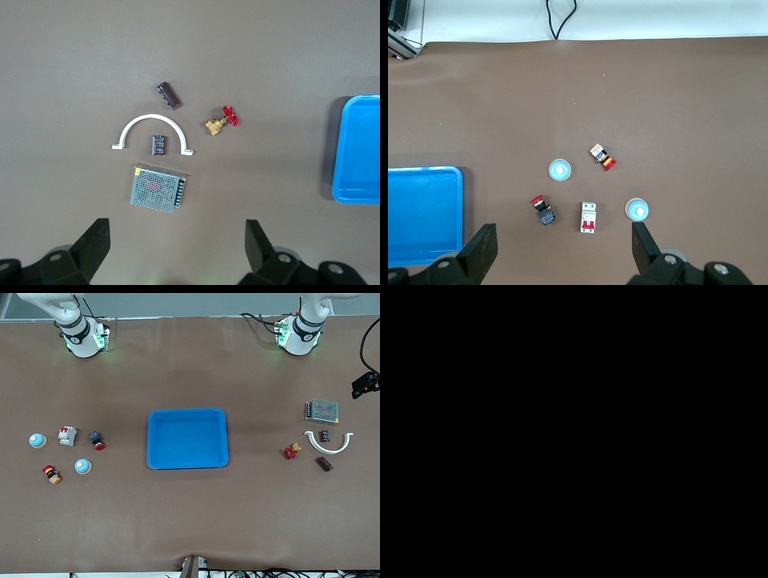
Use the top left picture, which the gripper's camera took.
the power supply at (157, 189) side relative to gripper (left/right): left
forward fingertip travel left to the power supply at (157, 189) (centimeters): 40
